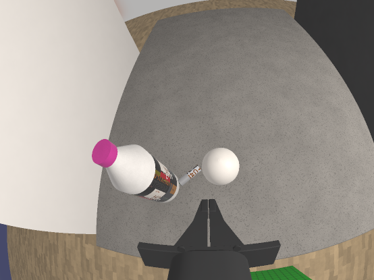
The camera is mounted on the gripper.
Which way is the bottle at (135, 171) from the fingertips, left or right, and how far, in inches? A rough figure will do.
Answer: About 3 inches to the left, I think.
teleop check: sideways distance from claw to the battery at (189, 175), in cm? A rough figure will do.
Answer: Estimate: 4 centimetres to the left.
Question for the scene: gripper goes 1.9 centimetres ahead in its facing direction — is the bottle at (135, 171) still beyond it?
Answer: yes
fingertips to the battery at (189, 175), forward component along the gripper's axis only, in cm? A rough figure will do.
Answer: About 15 centimetres.
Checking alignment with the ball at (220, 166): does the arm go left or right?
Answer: Hmm, right.
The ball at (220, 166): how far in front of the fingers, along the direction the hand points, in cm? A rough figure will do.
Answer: Still 10 centimetres.
